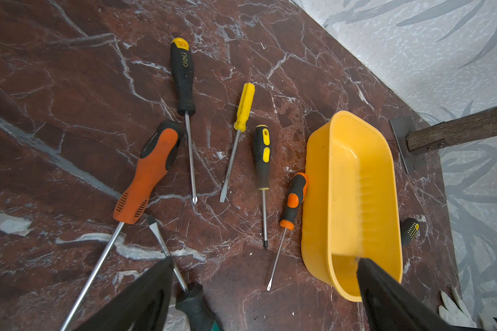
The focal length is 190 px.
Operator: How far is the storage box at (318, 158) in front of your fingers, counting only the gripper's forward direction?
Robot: Around 18.7 centimeters to go.
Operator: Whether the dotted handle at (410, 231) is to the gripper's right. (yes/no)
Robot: yes
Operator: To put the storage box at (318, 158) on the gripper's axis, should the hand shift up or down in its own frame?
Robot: For pointing at the storage box at (318, 158), the required vertical shift in the end effector's frame is down.
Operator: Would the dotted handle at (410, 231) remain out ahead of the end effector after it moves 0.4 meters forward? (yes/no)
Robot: no
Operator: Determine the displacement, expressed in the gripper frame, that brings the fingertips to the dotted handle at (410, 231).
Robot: Go 31.3 centimeters right, 21.3 centimeters down and 23.1 centimeters forward.
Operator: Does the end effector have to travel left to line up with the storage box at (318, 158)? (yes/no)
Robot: no
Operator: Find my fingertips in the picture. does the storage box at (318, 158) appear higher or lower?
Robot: The storage box at (318, 158) is higher in the picture.
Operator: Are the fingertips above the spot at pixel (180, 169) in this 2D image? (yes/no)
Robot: No.
